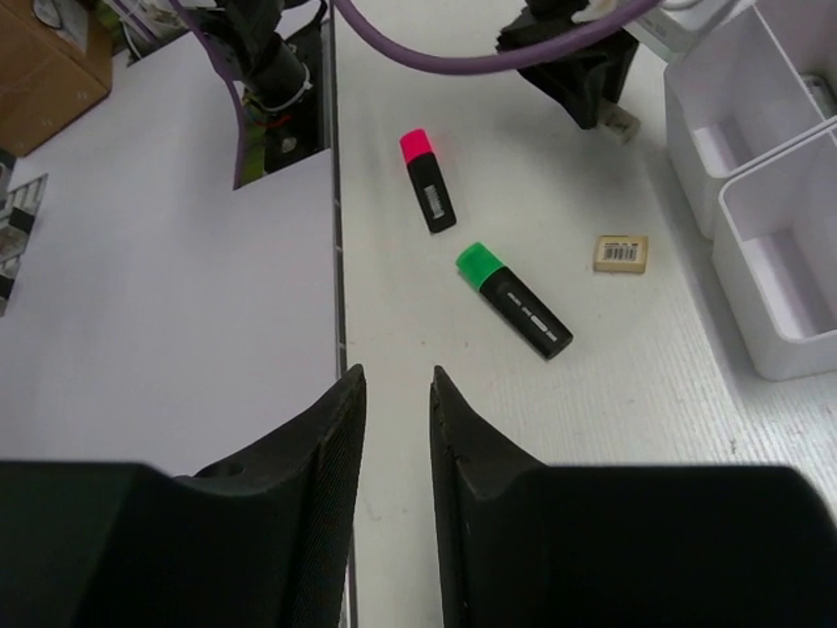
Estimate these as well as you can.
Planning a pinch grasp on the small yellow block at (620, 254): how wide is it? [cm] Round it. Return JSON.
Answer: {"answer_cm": 3}
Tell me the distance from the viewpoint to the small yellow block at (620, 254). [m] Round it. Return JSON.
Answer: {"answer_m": 0.34}
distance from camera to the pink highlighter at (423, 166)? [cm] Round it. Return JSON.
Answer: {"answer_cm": 44}
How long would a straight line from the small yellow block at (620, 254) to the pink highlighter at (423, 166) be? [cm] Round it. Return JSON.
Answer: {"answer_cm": 19}
